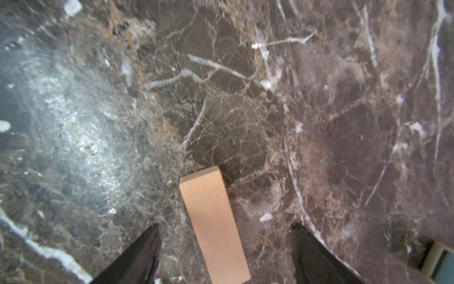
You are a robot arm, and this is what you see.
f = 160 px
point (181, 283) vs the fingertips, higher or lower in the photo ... Lower.
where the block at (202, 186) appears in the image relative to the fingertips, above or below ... Above.
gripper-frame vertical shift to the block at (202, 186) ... Up 14 mm.
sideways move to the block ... Left 16 mm.
